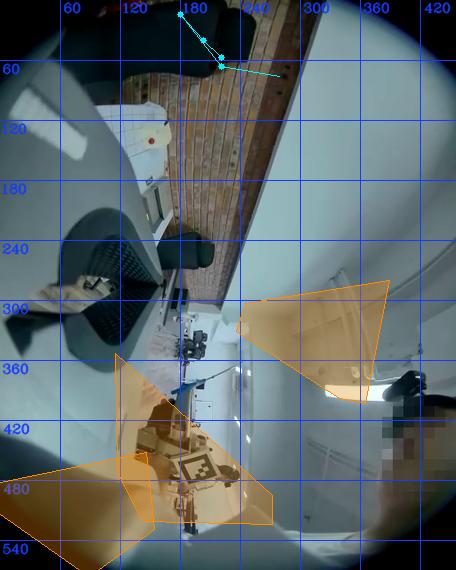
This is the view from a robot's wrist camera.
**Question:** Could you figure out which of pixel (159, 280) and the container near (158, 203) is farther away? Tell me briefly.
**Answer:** Probably the container near (158, 203).

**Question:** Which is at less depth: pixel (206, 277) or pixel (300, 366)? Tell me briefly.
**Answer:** Pixel (206, 277) is closer.

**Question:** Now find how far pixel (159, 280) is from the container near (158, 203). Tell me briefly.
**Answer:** 85.9cm or so.

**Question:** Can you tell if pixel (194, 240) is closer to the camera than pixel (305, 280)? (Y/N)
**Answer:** Y

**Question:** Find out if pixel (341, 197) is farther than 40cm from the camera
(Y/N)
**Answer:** Y

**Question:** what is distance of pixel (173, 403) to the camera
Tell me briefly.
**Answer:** 21.1cm.

